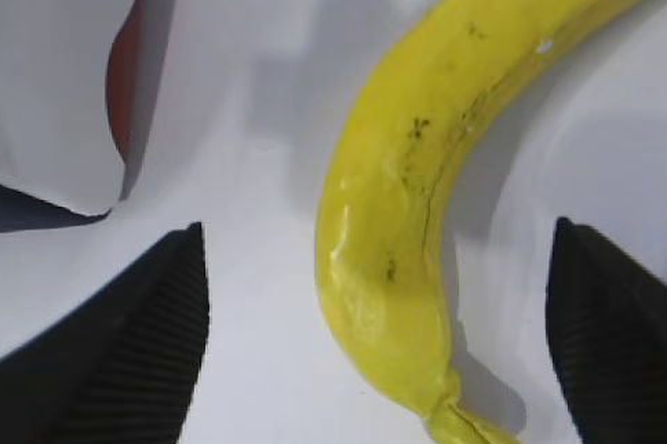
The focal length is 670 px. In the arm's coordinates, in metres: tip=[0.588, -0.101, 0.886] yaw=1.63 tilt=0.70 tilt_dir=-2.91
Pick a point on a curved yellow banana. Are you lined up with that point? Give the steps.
Curved yellow banana: at (488, 112)
Going straight down, the gripper lands at: (396, 278)
Offset right in the picture ≈ 0.025 m
Offset up in the picture ≈ 0.043 m
Picture right, in the arm's axes = (cos(yaw), sin(yaw)) = (cos(1.63), sin(1.63)) = (-0.059, 0.998)
Picture up, in the arm's axes = (-sin(yaw), cos(yaw)) = (-0.998, -0.059)
Move = offset right × picture right + offset up × picture up = 0.025 × (-0.059, 0.998) + 0.043 × (-0.998, -0.059) = (-0.044, 0.022) m
Target = tip + move = (0.588, -0.101) + (-0.044, 0.022) = (0.544, -0.079) m
Distance to move = √((-0.044)² + 0.022²) = 0.049 m
Lined up (within 0.02 m)? 0.049 ≥ 0.02, so no
